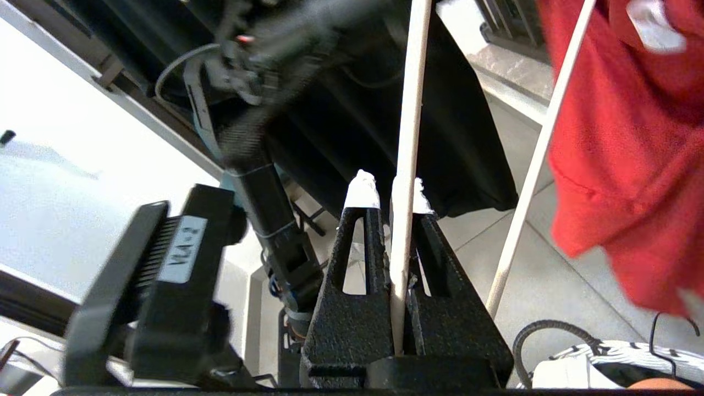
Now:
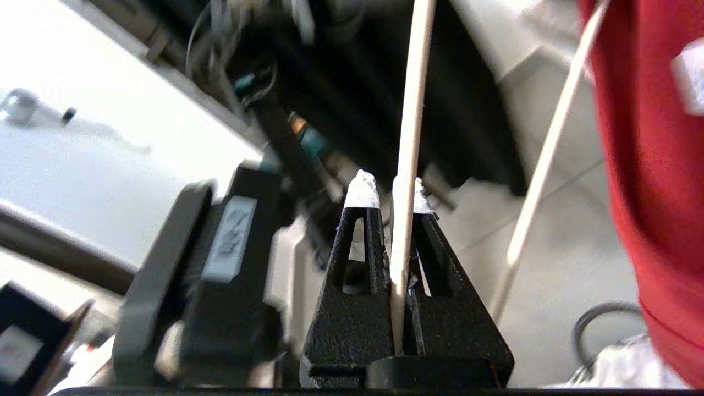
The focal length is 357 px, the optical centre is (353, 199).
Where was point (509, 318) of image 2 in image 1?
hidden
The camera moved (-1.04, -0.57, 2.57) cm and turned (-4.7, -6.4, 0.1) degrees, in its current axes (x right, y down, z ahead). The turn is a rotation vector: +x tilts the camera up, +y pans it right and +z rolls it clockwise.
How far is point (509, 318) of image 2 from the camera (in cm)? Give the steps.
Same point in image 1: hidden, so can't triangulate
Depth ≈ 98.3 cm
